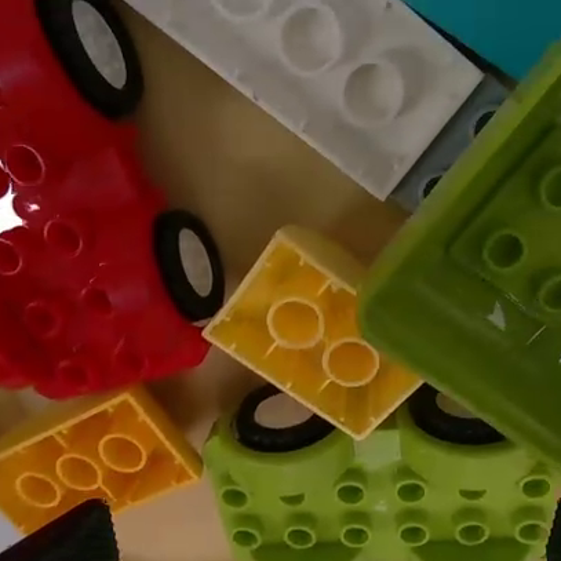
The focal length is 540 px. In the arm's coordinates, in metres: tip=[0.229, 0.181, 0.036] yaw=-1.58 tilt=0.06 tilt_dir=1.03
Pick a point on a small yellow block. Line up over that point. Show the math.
Small yellow block: pixel (295, 327)
Going straight down, the gripper lands at: (342, 410)
Gap right in the picture ≈ -0.011 m
Gap up in the picture ≈ 0.020 m
Picture right, in the arm's axes = (cos(yaw), sin(yaw)) = (cos(-1.58), sin(-1.58)) = (-0.009, -1.000)
Picture up, in the arm's axes = (-sin(yaw), cos(yaw)) = (1.000, -0.009)
Move = gap right · picture right + gap up · picture up = -0.011 · (-0.009, -1.000) + 0.020 · (1.000, -0.009) = (0.020, 0.011) m
Target = tip + move = (0.229, 0.181) + (0.020, 0.011) = (0.249, 0.192) m
Length of the move = √(0.020² + 0.011²) = 0.023 m
Already lined up (within 0.02 m)? 0.023 ≥ 0.02, so no
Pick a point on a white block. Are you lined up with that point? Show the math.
White block: pixel (308, 65)
Going straight down, the gripper lands at: (342, 410)
Gap right in the picture ≈ -0.008 m
Gap up in the picture ≈ 0.076 m
Picture right, in the arm's axes = (cos(yaw), sin(yaw)) = (cos(-1.58), sin(-1.58)) = (-0.009, -1.000)
Picture up, in the arm's axes = (-sin(yaw), cos(yaw)) = (1.000, -0.009)
Move = gap right · picture right + gap up · picture up = -0.008 · (-0.009, -1.000) + 0.076 · (1.000, -0.009) = (0.076, 0.007) m
Target = tip + move = (0.229, 0.181) + (0.076, 0.007) = (0.305, 0.188) m
Length of the move = √(0.076² + 0.007²) = 0.076 m
Lined up (within 0.02 m)? 0.076 ≥ 0.02, so no
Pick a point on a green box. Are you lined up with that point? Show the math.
Green box: pixel (541, 341)
Going straight down, the gripper lands at: (342, 410)
Gap right in the picture ≈ 0.041 m
Gap up in the picture ≈ 0.024 m
Picture right, in the arm's axes = (cos(yaw), sin(yaw)) = (cos(-1.58), sin(-1.58)) = (-0.009, -1.000)
Picture up, in the arm's axes = (-sin(yaw), cos(yaw)) = (1.000, -0.009)
Move = gap right · picture right + gap up · picture up = 0.041 · (-0.009, -1.000) + 0.024 · (1.000, -0.009) = (0.024, -0.041) m
Target = tip + move = (0.229, 0.181) + (0.024, -0.041) = (0.253, 0.140) m
Length of the move = √(0.024² + (-0.041)²) = 0.048 m
Lined up (within 0.02 m)? 0.048 ≥ 0.02, so no
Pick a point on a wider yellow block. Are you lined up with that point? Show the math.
Wider yellow block: pixel (90, 462)
Going straight down, the gripper lands at: (342, 410)
Gap right in the picture ≈ -0.069 m
Gap up in the picture ≈ -0.022 m
Picture right, in the arm's axes = (cos(yaw), sin(yaw)) = (cos(-1.58), sin(-1.58)) = (-0.009, -1.000)
Picture up, in the arm's axes = (-sin(yaw), cos(yaw)) = (1.000, -0.009)
Move = gap right · picture right + gap up · picture up = -0.069 · (-0.009, -1.000) + (-0.022) · (1.000, -0.009) = (-0.021, 0.069) m
Target = tip + move = (0.229, 0.181) + (-0.021, 0.069) = (0.208, 0.250) m
Length of the move = √((-0.021)² + 0.069²) = 0.072 m
Lined up (within 0.02 m)? 0.072 ≥ 0.02, so no
